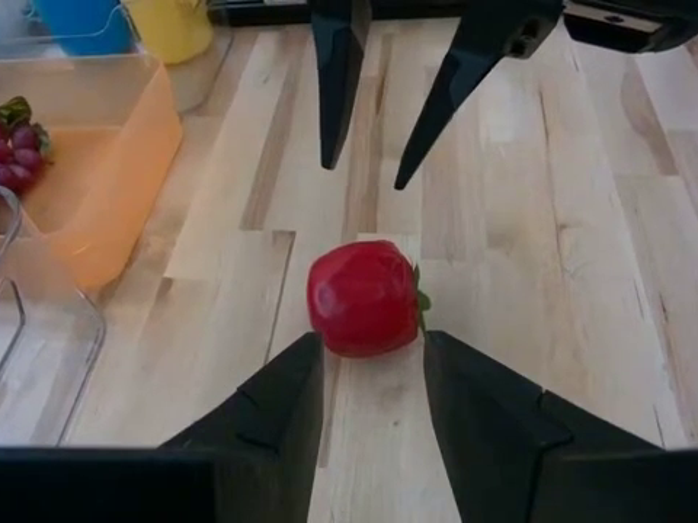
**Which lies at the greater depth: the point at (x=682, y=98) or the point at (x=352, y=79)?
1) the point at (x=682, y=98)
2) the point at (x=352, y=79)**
1) the point at (x=682, y=98)

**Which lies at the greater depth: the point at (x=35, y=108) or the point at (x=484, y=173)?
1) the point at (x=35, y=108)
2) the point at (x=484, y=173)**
1) the point at (x=35, y=108)

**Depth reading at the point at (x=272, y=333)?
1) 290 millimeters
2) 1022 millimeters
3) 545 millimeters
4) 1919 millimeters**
1) 290 millimeters

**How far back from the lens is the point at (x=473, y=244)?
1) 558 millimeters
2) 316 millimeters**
2) 316 millimeters

